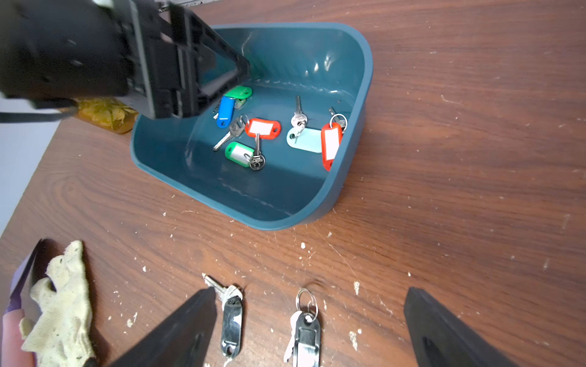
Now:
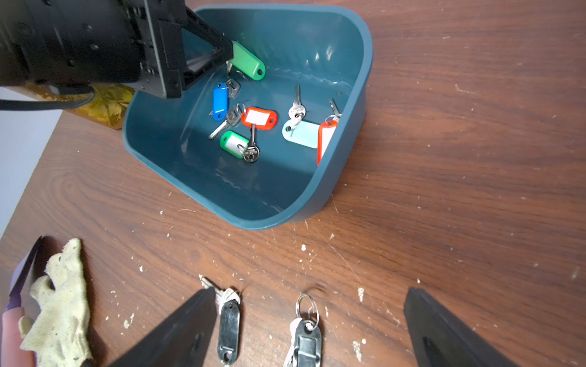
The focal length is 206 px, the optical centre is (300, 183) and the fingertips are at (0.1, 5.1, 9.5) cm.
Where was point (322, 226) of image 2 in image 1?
[320, 225]
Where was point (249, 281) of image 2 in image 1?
[251, 278]
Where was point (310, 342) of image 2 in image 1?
[309, 333]
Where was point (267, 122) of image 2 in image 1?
[271, 132]
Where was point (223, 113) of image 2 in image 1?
[226, 122]
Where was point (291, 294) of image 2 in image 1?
[291, 290]
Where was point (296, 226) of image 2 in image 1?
[296, 225]
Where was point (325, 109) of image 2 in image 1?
[326, 116]
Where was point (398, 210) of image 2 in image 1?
[391, 209]
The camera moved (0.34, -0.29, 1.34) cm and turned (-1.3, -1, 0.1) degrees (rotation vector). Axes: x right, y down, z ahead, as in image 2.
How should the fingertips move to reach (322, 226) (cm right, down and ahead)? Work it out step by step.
In image 1: (320, 225)
Lens distortion: small
Corrected for the turn = (320, 225) rotated by (1.3, 1, -0.1) degrees = (324, 220)
Disparity in y = 220 − 226 = -6 px, too small to triangulate
Depth ≈ 18.6 cm
Right of the camera ≈ 2.0 cm
Down from the camera ≈ 3.6 cm
From the fingertips = (right, down, depth) − fingertips = (2.0, 3.6, 18.6) − (0.1, 5.1, 9.5) = (1.9, -1.5, 9.1) cm
Between the fingers? no
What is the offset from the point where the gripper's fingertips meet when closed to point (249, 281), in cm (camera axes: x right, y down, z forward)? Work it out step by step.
In image 1: (251, 278)
Lens distortion: small
Corrected for the turn = (251, 278) rotated by (1.3, 1, -0.1) degrees = (255, 272)
Disparity in y = 272 − 281 = -9 px, too small to triangulate
Depth ≈ 19.9 cm
Right of the camera ≈ -4.9 cm
Down from the camera ≈ 8.8 cm
From the fingertips = (right, down, depth) − fingertips = (-4.9, 8.8, 19.9) − (0.1, 5.1, 9.5) = (-5.0, 3.7, 10.4) cm
Between the fingers? no
